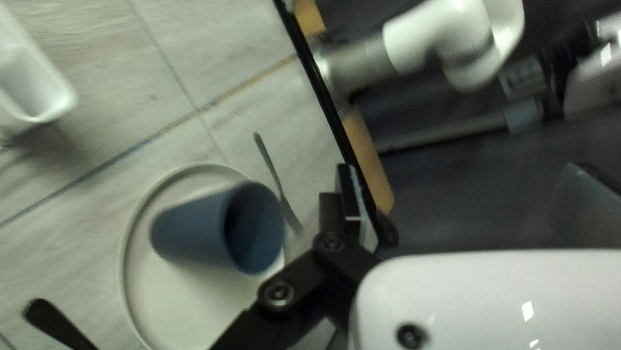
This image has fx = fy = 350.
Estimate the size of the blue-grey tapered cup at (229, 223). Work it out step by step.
Real span: about 14.3 cm
Opposite edges: (161, 212), (284, 233)
Apparent span = sqrt((284 - 161)^2 + (233 - 212)^2) = 125 px
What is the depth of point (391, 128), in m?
1.088
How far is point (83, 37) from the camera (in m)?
0.386
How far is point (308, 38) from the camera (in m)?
0.720
